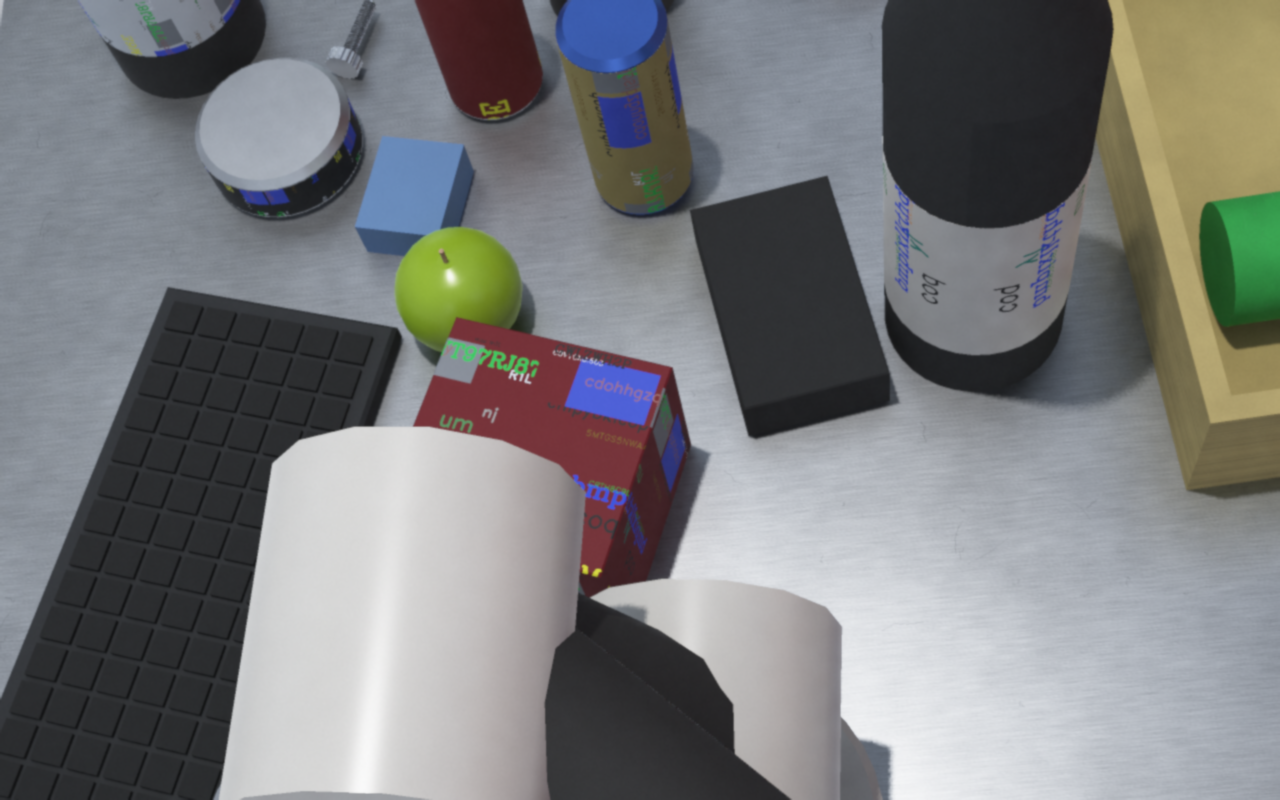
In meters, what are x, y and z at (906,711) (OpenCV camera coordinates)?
(0.121, 0.141, 0.832)

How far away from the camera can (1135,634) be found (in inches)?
32.86

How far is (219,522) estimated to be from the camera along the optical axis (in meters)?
0.901

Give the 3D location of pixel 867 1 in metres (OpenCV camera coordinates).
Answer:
(0.125, -0.218, 1.005)

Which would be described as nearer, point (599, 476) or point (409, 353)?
point (599, 476)

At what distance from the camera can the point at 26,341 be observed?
0.977 meters

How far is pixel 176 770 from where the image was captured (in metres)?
0.845

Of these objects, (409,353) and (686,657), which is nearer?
(686,657)

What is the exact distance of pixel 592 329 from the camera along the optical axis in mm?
938

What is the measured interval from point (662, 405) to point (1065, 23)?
253 millimetres

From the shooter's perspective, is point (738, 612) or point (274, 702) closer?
point (274, 702)

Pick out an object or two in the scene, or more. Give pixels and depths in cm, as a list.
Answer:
- box [790, 306]: 89.4 cm
- block [412, 193]: 95.7 cm

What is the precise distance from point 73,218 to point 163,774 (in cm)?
33.0

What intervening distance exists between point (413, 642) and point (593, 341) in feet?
1.331

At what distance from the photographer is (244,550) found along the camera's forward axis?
2.918ft

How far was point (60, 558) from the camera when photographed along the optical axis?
90.3 cm

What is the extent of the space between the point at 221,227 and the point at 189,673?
0.256 m

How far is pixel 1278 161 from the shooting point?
92.7cm
